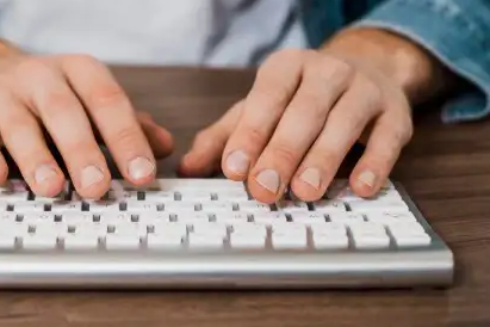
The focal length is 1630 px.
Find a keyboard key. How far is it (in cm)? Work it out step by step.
Pixel: (378, 207)
Opposite edges: (348, 205), (407, 207)
Size in pixels = √((407 − 348)² + (207 − 205)²) = 59 px
True size ≈ 2.9 cm
Distance from the camera = focal length × true size ÷ size in pixels = 1630 × 2.9 ÷ 59 = 80.1 cm
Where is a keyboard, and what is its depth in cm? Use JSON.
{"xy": [137, 236], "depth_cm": 76.7}
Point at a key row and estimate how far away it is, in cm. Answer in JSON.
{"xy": [144, 240], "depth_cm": 76.5}
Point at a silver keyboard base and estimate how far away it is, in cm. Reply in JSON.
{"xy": [147, 265], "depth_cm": 74.9}
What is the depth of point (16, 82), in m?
0.899
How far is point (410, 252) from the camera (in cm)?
76.1
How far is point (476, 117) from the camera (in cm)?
102.2
